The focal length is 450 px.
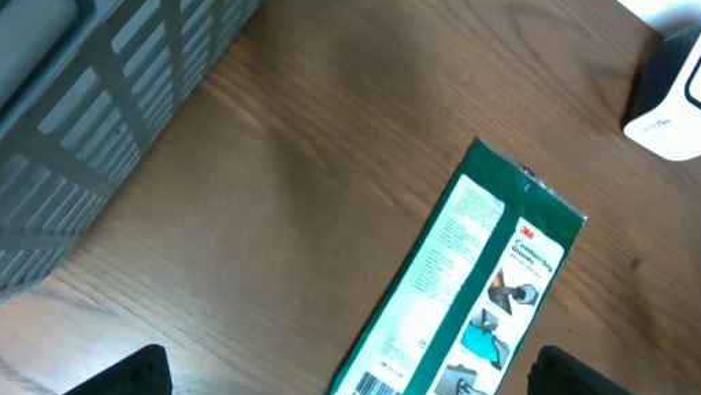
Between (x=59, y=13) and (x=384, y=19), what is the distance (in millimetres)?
374

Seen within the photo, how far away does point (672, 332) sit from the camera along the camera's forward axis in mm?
466

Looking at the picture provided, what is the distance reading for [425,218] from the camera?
0.407m

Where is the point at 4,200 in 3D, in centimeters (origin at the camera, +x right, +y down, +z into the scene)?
(-11.4, 0.1, 14.6)

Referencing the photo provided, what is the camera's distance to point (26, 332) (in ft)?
1.020

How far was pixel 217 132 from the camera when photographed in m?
0.368

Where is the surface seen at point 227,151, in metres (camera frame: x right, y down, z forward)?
(-0.101, -0.038, 0.368)

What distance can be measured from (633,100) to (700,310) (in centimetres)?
24.3

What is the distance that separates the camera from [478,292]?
0.395 m

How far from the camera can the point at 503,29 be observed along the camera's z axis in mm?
462

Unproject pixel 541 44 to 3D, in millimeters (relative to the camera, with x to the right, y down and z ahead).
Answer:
(202, -161, 472)

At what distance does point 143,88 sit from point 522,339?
14.67 inches

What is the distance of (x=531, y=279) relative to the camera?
16.28 inches

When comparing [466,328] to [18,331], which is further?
[466,328]

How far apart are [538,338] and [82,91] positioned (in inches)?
16.51

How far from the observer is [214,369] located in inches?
13.40

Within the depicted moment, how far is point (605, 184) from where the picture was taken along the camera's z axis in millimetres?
469

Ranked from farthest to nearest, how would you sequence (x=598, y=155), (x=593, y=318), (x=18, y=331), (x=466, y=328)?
(x=598, y=155) > (x=593, y=318) > (x=466, y=328) > (x=18, y=331)

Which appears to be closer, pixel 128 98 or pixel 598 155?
pixel 128 98

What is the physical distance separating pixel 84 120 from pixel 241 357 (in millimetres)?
239

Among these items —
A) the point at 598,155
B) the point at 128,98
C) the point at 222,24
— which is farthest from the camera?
the point at 598,155

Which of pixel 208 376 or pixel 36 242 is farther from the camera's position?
pixel 208 376

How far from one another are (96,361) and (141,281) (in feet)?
0.210
